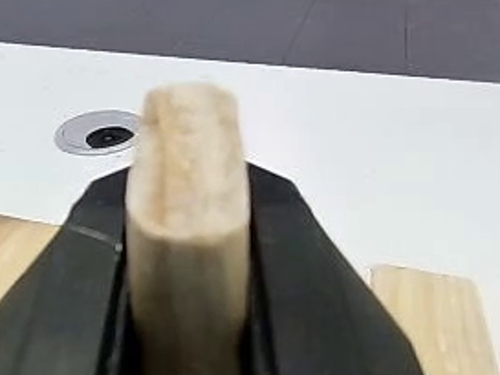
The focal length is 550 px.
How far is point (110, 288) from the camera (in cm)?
6.1
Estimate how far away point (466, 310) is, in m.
0.17
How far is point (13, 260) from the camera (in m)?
0.19
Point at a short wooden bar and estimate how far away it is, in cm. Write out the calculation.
Pixel: (185, 218)
Endpoints: (132, 314), (246, 314)
Apparent span = 246 − 132 = 114 px
Physical span ≈ 1.3 cm
Distance = focal length × physical span ÷ apparent span = 550 × 1.3 ÷ 114 = 6.3 cm
